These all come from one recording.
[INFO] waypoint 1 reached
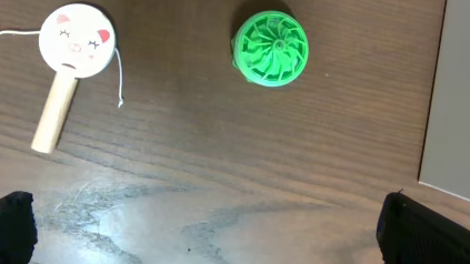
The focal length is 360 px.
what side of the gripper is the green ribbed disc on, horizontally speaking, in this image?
right
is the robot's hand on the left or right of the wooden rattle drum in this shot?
right
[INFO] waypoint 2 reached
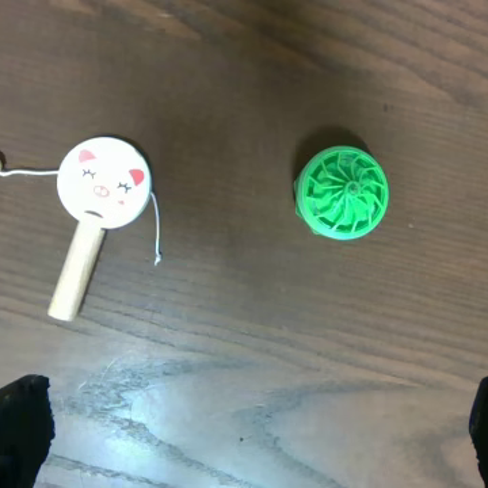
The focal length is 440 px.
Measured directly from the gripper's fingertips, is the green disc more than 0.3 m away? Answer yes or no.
No
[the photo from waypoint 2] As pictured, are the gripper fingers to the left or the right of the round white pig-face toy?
right
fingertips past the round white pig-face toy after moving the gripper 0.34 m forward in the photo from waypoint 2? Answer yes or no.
Yes
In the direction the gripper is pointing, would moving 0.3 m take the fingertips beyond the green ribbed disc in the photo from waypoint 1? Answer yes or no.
Yes
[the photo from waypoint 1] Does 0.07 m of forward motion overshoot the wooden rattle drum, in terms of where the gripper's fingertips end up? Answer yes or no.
No
